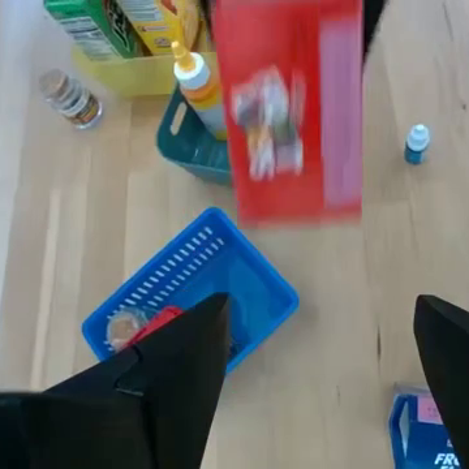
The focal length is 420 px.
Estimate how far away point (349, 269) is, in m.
0.375
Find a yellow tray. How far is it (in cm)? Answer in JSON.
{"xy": [123, 65], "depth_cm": 42.2}
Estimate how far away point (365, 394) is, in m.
0.343
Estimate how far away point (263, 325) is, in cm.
37.4
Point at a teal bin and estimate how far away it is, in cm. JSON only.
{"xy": [193, 143], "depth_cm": 42.6}
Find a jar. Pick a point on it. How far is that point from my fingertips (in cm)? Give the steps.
Where the fingertips would meet: pixel (321, 312), depth ~ 11.0 cm
Jar: pixel (71, 97), depth ~ 44.2 cm
Forward = object depth - fingertip depth = 44.2 - 11.0 = 33.2 cm
Right of the fingertips ~ -23.4 cm
Down from the fingertips ~ -16.9 cm
Straight-line distance = sqrt(forward**2 + right**2 + down**2) = sqrt(33.2**2 + (-23.4)**2 + (-16.9)**2) = 44.0 cm
